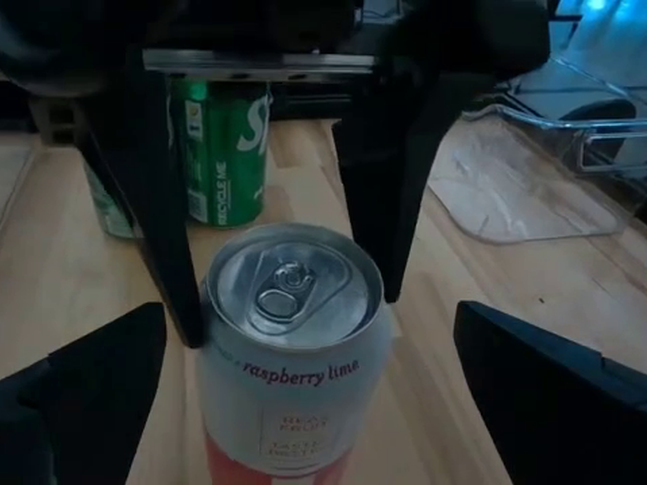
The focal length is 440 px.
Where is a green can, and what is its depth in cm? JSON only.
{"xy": [226, 107], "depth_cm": 27.2}
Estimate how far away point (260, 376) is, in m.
0.12
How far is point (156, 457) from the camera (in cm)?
21.2
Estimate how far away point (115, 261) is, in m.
0.32
